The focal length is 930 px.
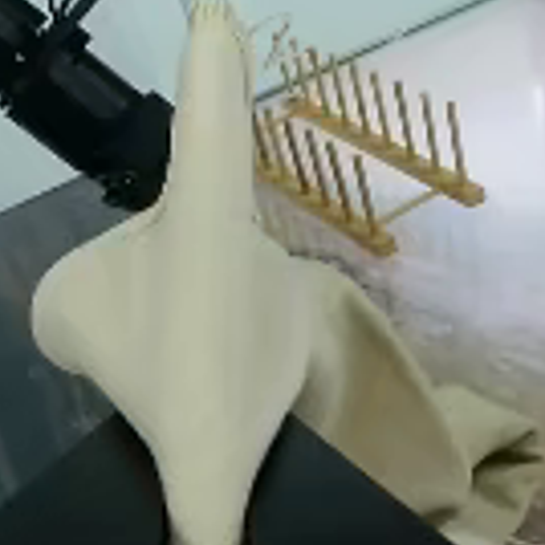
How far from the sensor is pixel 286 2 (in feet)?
4.191

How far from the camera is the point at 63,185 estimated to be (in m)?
1.225

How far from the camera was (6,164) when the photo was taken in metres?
1.213

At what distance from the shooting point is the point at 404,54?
129.4 cm

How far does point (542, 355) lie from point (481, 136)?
15.10 inches

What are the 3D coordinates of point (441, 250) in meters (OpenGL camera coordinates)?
(0.156, 0.020, -0.880)

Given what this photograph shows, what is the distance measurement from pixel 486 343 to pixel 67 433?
0.353m

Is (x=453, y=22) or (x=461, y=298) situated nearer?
(x=461, y=298)

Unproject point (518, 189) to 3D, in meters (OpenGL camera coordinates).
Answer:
(0.239, 0.081, -0.936)

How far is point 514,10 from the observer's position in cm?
133.3

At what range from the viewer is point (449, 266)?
0.854 m

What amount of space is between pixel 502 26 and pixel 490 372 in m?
0.713

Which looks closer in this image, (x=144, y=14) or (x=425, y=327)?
(x=425, y=327)

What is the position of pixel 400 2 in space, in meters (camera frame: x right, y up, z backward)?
(0.178, 0.380, -1.340)

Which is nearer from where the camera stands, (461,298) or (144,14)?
(461,298)

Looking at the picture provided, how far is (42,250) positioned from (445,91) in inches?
20.60

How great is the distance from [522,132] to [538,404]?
0.430 metres

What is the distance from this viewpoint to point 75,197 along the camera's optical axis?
1.179 meters

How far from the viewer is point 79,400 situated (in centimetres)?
81.3

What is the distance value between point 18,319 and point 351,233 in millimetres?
355

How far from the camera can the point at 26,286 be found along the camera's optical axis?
1.011 m
